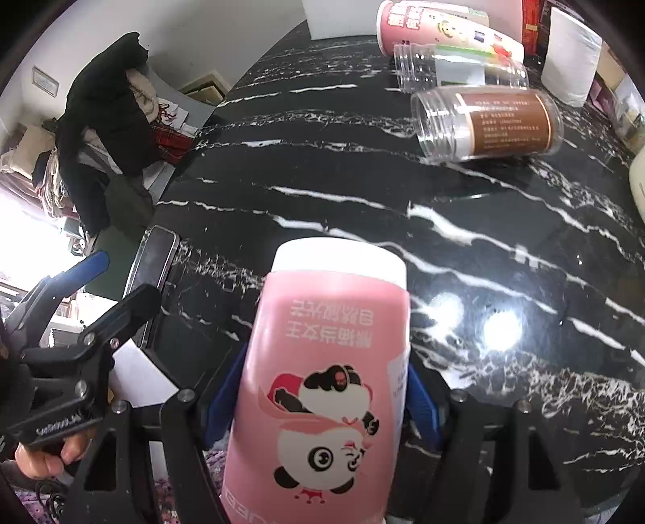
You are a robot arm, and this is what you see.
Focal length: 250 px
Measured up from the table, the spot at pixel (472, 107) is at 5.7 cm.
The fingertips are 3.4 cm off the table.
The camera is 16.1 cm above the table.
